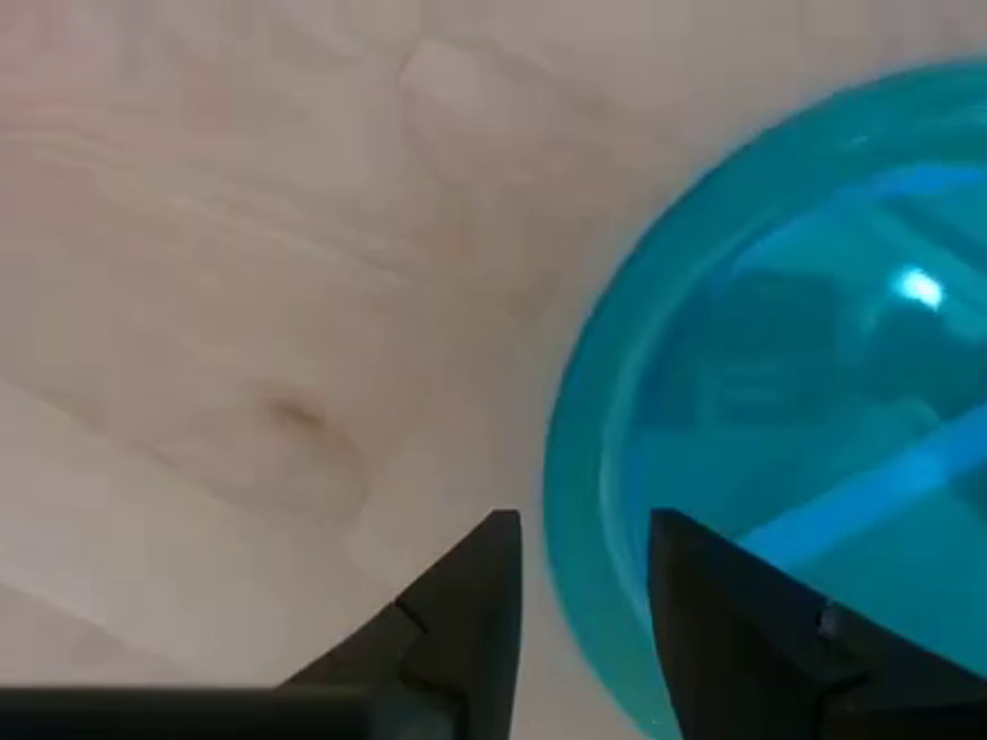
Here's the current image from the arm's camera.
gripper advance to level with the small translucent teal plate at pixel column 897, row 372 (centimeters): 4
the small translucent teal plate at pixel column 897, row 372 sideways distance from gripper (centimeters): right: 6
